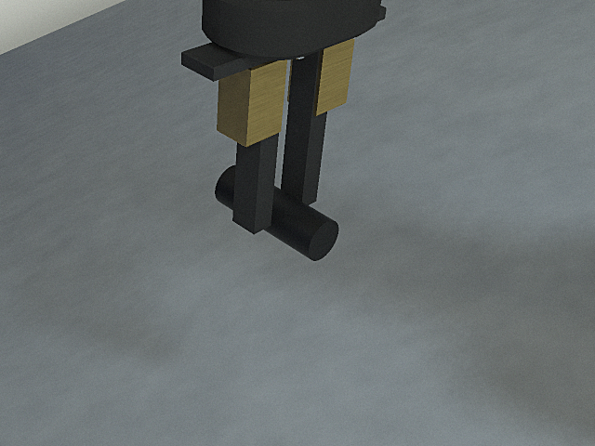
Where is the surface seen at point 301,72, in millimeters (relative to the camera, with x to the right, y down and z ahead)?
(2, -68, 391)

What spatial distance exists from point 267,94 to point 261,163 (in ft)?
0.116

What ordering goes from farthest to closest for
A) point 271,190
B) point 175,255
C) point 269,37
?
point 175,255 > point 271,190 > point 269,37

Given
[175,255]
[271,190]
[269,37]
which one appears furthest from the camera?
[175,255]

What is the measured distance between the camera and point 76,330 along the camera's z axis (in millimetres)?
857

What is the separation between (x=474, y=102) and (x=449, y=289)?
0.388 metres

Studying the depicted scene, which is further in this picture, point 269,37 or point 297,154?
point 297,154

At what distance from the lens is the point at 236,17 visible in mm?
329

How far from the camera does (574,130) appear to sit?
800 millimetres

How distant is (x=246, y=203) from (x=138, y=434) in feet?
0.991

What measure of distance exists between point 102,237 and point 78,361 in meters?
0.318

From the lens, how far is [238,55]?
13.41 inches

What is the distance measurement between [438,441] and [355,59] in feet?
3.101

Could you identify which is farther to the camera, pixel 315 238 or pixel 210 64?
pixel 315 238

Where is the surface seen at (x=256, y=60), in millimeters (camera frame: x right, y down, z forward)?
(-16, -64, 347)

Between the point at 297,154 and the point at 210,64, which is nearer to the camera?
the point at 210,64

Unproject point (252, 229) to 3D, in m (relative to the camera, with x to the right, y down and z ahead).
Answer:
(-0.021, 0.003, 0.405)

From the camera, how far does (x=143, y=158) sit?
135.5 cm

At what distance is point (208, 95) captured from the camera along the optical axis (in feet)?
5.153

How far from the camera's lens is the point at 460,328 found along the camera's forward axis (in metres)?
0.591

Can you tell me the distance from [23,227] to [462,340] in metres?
0.873

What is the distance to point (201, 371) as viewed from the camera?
0.683m

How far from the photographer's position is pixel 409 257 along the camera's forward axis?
0.710m
